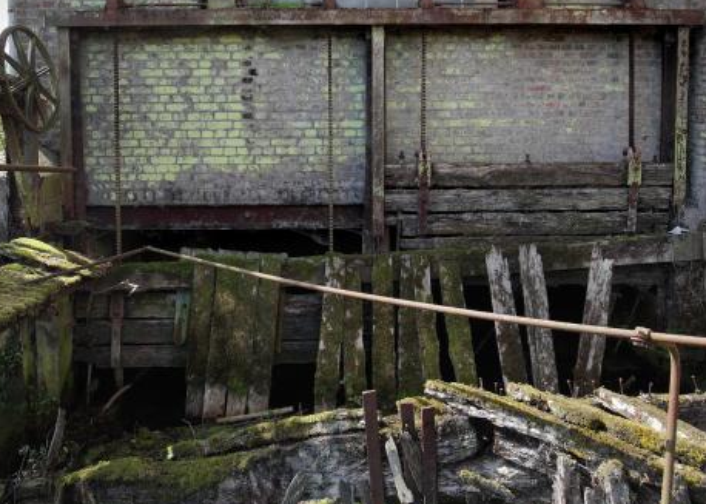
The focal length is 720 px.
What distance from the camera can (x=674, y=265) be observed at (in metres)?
8.20

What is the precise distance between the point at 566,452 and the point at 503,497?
0.52 meters

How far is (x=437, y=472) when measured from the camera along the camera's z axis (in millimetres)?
3890

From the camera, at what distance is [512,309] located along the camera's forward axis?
22.6 feet

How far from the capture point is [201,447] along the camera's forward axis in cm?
451

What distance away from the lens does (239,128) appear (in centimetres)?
808

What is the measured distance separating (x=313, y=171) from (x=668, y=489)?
6.42 m

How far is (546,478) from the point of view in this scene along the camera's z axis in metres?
3.68

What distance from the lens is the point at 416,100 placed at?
8.25 metres

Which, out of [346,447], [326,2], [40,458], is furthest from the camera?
[326,2]

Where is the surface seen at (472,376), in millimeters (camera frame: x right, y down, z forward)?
(1076, 1134, 6695)

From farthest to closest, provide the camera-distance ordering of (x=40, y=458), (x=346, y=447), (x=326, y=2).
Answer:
1. (x=326, y=2)
2. (x=40, y=458)
3. (x=346, y=447)

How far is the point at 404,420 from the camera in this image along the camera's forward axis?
3995mm

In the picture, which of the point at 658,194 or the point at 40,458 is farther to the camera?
the point at 658,194

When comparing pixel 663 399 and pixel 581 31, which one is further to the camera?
pixel 581 31

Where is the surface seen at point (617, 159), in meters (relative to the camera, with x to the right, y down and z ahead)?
(3.06, -1.08, 8.61)

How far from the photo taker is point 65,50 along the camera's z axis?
762 centimetres

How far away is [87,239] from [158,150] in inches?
50.8

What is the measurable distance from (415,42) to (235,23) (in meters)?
2.04

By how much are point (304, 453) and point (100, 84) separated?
18.0 ft

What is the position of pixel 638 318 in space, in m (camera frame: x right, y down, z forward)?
(3.38, 0.78, 8.87)

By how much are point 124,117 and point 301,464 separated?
523cm

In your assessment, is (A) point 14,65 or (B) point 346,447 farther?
(A) point 14,65
